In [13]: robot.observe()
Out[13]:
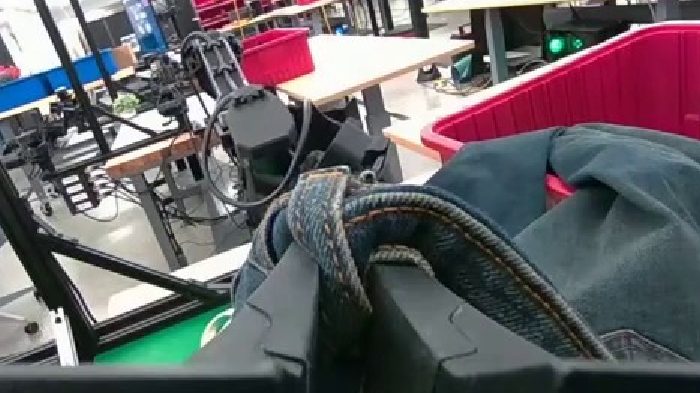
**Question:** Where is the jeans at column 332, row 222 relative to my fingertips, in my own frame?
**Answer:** 0.1 centimetres to the left, 1.7 centimetres up, 1.0 centimetres back.

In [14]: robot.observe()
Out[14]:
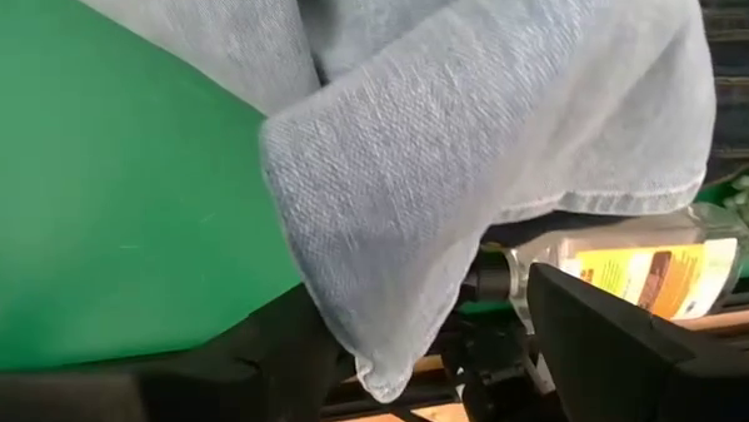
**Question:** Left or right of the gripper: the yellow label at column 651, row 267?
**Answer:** Right.

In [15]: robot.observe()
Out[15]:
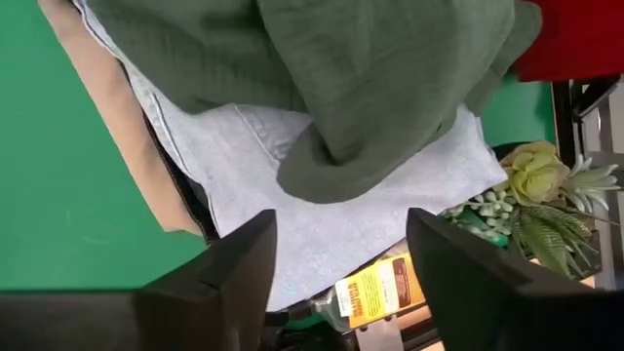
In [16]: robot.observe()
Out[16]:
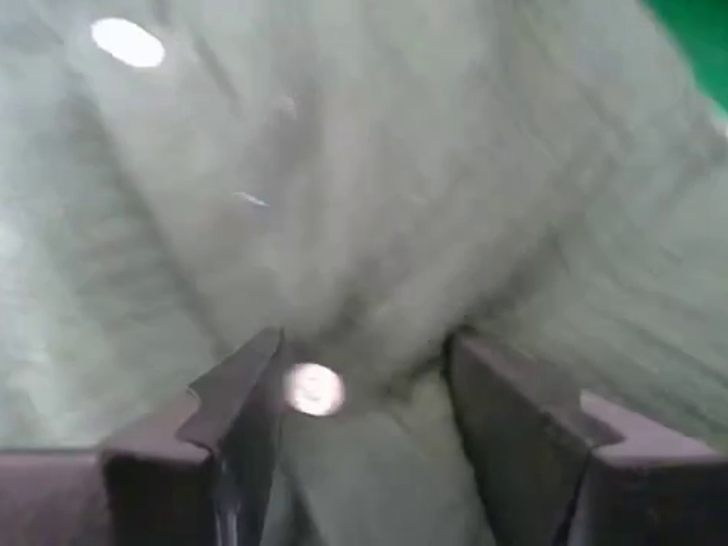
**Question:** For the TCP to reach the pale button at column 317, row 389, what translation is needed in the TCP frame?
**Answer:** 1.1 centimetres to the left, 0.5 centimetres down, 0.4 centimetres back.

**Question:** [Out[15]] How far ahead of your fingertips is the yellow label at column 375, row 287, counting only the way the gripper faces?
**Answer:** 15.8 centimetres.

